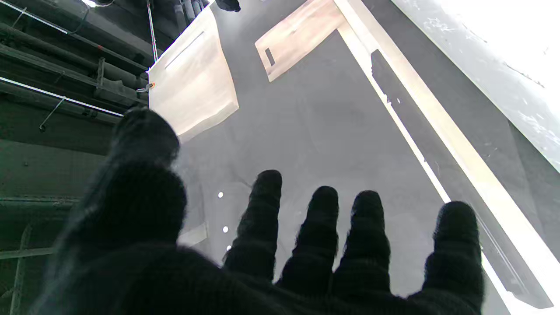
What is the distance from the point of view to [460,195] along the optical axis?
1.463ft

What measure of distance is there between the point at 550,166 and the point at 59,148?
1.675 m

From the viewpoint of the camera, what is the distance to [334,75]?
26.18 inches

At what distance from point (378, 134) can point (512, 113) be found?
0.234m

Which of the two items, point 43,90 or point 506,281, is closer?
point 506,281

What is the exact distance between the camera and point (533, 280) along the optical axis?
36.6 centimetres

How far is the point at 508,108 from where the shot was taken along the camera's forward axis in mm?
386

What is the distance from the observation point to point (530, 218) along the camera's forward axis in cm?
38.4

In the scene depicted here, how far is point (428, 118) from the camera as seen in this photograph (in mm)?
508

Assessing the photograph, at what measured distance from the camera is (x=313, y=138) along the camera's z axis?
0.643 meters

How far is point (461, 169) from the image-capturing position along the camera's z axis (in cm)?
45.4

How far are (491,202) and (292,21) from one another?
729 mm

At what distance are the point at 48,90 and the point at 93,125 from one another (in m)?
0.243

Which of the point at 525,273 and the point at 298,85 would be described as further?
the point at 298,85

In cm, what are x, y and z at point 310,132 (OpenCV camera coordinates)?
(7.8, -6.0, 65.2)

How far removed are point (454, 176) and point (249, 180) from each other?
1.624 feet

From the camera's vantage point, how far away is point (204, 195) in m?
0.770

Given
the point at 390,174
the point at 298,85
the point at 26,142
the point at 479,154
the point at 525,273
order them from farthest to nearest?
the point at 26,142 → the point at 298,85 → the point at 390,174 → the point at 479,154 → the point at 525,273

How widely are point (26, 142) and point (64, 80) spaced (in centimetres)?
36.9

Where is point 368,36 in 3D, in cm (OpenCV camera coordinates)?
(23.0, -31.5, 63.7)

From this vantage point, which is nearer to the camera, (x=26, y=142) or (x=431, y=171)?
(x=431, y=171)

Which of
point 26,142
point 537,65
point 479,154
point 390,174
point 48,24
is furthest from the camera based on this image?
point 48,24

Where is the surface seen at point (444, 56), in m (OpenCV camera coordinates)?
(0.350, -0.210, 0.511)
